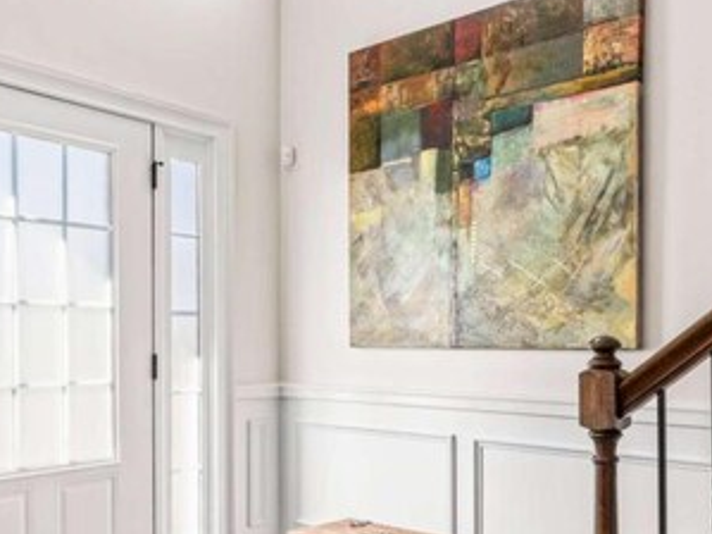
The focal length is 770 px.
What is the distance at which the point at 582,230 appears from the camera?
2707 mm

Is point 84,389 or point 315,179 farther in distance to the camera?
point 315,179

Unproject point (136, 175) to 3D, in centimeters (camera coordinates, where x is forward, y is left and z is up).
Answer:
(333, 91, 37)

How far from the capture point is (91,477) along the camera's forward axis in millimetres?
3066

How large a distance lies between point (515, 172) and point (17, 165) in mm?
1852

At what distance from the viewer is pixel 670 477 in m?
2.45

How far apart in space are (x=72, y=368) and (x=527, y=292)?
1.79 metres

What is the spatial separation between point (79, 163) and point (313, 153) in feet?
3.43

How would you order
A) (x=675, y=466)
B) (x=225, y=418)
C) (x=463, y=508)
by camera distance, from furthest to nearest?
1. (x=225, y=418)
2. (x=463, y=508)
3. (x=675, y=466)

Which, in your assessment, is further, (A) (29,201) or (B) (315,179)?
(B) (315,179)

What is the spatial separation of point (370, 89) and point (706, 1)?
4.57ft

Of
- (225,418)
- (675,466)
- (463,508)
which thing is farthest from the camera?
(225,418)

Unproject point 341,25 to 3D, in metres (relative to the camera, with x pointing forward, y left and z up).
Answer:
(3.64, 0.06, 1.07)

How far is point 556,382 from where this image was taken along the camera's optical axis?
2760 mm

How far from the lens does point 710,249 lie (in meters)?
2.45

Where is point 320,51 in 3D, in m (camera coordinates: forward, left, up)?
(3.73, 0.16, 0.98)

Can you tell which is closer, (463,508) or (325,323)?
(463,508)

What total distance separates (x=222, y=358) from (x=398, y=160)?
1.19 meters

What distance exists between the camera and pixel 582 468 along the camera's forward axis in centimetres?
265

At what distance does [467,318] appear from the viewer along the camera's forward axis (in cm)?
301

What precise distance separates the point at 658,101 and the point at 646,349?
0.82 meters

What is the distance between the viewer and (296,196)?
3782mm

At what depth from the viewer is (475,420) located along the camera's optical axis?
2.95m
